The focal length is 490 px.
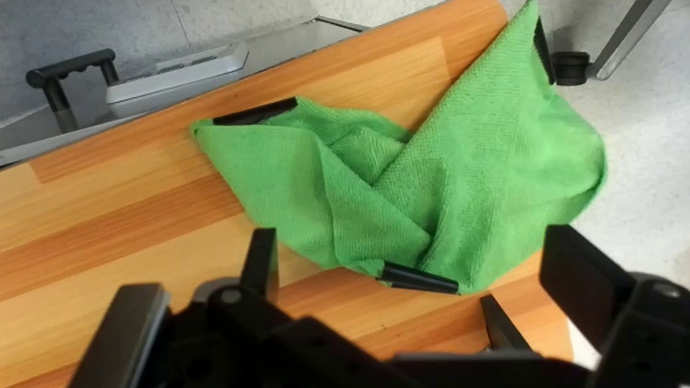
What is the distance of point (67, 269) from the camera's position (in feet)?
1.049

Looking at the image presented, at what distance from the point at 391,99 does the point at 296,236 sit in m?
0.107

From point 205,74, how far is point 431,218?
0.214 metres

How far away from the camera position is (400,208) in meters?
0.321

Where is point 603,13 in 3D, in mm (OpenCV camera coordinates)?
(481, -338, 928)

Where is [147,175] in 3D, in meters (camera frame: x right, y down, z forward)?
(-0.124, -0.012, 0.305)

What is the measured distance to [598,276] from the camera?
13.1 cm

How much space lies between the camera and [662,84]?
0.966m

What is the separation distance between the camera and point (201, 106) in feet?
0.963

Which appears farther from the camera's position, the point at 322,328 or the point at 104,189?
the point at 104,189

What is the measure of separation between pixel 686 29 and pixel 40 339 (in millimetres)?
1116

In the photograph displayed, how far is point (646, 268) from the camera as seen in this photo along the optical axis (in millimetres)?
1130

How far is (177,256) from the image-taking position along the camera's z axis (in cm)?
32.8

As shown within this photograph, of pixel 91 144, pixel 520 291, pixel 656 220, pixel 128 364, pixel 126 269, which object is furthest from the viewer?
pixel 656 220

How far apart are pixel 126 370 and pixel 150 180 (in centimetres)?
23.8

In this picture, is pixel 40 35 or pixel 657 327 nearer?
pixel 657 327

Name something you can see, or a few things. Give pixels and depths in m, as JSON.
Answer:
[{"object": "wooden counter", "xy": [102, 237], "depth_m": 0.316}, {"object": "green cloth", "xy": [436, 177], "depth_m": 0.321}]

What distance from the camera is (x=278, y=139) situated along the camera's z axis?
0.294m
